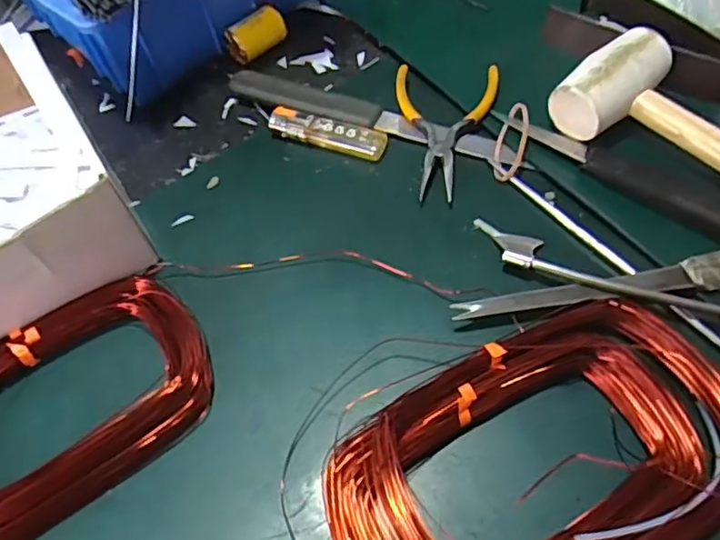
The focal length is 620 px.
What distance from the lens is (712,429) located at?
298mm

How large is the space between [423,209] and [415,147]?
50 mm

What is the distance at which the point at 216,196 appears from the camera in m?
0.433

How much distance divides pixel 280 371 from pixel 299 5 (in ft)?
1.138

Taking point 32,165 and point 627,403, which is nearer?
point 627,403

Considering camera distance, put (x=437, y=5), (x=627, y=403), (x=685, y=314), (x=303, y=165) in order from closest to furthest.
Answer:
(x=627, y=403) < (x=685, y=314) < (x=303, y=165) < (x=437, y=5)

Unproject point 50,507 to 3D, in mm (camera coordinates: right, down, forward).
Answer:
(-160, 123, 322)

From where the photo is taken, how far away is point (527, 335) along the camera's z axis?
334 millimetres

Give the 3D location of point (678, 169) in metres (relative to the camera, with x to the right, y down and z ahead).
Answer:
(0.197, -0.062, 0.385)

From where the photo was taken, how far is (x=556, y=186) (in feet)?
1.329

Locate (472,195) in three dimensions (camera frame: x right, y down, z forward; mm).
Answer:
(74, -49, 410)

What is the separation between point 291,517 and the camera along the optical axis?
1.017ft

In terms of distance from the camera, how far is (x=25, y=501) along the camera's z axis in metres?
0.321

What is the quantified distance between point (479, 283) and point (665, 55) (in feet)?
0.660

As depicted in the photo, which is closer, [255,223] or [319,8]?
[255,223]

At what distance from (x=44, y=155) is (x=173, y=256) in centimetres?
11.1

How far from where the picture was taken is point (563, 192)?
0.403 meters

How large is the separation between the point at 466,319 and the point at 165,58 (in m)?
0.305

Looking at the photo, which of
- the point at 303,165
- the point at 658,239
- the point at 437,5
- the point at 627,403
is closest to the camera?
the point at 627,403

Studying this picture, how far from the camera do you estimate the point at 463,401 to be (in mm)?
318

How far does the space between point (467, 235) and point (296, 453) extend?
0.169 metres

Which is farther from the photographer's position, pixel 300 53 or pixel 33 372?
pixel 300 53

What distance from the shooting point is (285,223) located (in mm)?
417
